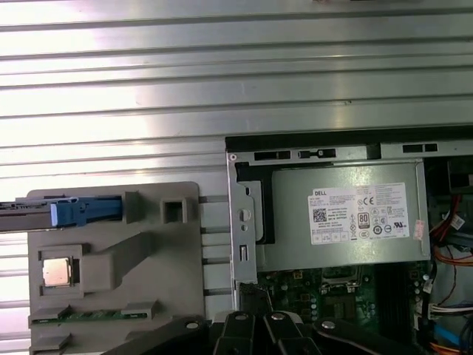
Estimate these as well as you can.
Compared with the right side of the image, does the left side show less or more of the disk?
more

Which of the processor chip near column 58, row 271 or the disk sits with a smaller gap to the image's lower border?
the processor chip

